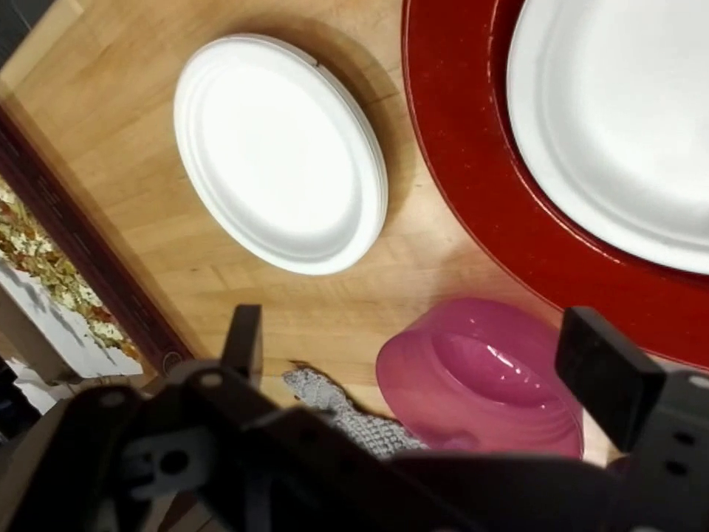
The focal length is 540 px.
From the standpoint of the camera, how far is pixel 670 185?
0.223m

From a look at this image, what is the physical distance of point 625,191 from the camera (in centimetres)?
22.9

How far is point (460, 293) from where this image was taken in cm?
32.4

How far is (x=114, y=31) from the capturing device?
13.71 inches

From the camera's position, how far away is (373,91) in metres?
0.276

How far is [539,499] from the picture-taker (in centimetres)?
8.7

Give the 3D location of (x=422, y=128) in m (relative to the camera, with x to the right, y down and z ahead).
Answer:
(0.030, -0.062, 0.245)

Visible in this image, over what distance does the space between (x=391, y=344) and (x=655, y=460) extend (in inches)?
9.07

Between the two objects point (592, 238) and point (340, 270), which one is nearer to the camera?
point (592, 238)

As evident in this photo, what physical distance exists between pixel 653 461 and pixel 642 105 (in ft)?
0.542

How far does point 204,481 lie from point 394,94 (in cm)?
21.2

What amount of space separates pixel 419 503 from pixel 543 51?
0.185 metres

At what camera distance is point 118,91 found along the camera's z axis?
0.384 metres

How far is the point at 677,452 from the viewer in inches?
3.59

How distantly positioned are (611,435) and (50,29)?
433 millimetres

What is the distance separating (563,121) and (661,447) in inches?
6.35

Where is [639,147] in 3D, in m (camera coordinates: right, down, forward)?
(0.111, -0.046, 0.221)

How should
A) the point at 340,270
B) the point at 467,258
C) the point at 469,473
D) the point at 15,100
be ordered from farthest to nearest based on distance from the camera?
the point at 15,100 > the point at 340,270 > the point at 467,258 > the point at 469,473

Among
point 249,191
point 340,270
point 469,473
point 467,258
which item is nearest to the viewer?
point 469,473

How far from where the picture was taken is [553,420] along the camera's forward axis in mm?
328

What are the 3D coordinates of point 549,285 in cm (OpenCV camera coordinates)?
(9.1, 0.9, 26.2)

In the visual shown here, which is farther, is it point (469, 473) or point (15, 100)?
point (15, 100)

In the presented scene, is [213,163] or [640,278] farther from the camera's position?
[213,163]
